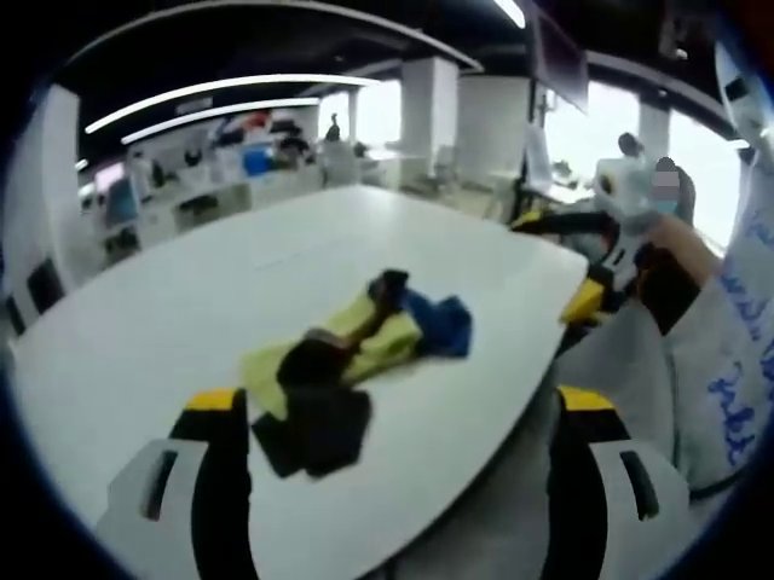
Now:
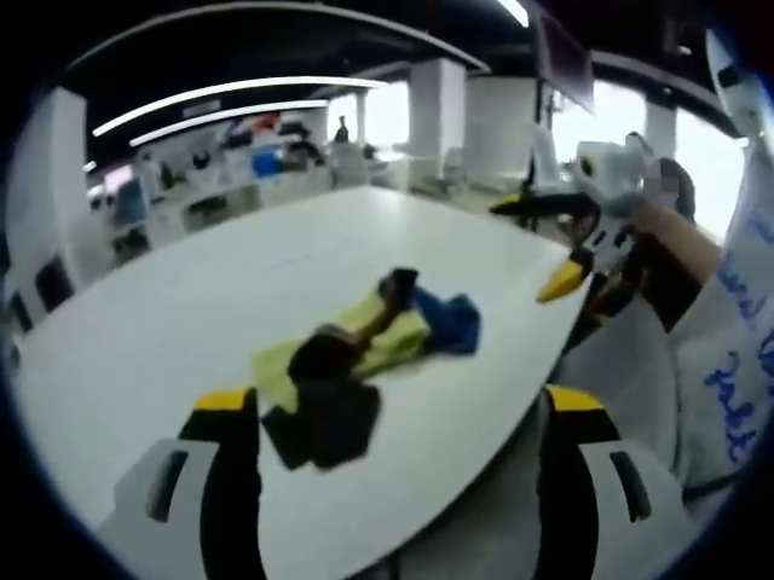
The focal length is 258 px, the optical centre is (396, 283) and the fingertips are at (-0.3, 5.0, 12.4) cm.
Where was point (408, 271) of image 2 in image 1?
[398, 272]
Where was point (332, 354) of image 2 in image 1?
[321, 360]
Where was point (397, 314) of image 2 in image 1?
[387, 317]
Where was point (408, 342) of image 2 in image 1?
[399, 345]
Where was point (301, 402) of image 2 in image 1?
[291, 410]
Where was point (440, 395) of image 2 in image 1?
[433, 400]
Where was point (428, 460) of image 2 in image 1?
[421, 467]
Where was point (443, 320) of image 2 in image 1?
[434, 323]
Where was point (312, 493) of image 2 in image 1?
[304, 501]
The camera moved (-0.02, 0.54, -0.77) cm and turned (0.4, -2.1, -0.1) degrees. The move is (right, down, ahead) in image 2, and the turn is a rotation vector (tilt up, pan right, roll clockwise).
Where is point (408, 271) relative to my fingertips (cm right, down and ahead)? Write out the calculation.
In image 1: (398, 272)
Lens distortion: small
With the camera's turn undone = (398, 272) rotated by (-0.4, 2.1, 0.1) degrees = (407, 274)
Parallax in y = 274 - 271 = 3 px, too small to triangulate
Depth ≈ 37.4 cm
Right of the camera = (x - centre x) × depth / focal length = (408 - 396) × 37.4 / 258 = 1.7 cm
Down from the camera = (y - centre y) × depth / focal length = (271 - 283) × 37.4 / 258 = -1.7 cm
From the fingertips = (right, down, depth) - fingertips = (1.7, -1.7, 37.4) - (-0.3, 5.0, 12.4) = (2.0, -6.7, 25.0) cm
Would closing now pinch that exact spot? no
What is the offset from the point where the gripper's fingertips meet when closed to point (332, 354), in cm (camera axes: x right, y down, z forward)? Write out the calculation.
In image 1: (321, 360)
Lens distortion: small
With the camera's turn undone = (321, 360) rotated by (-0.4, 2.1, 0.1) degrees = (331, 361)
Parallax in y = 361 - 354 = 7 px, too small to triangulate
Depth ≈ 28.7 cm
Right of the camera ≈ -7.5 cm
Down from the camera ≈ 8.3 cm
From the fingertips = (right, down, depth) - fingertips = (-7.5, 8.3, 28.7) - (-0.3, 5.0, 12.4) = (-7.2, 3.3, 16.3) cm
Would closing now pinch that exact spot? no
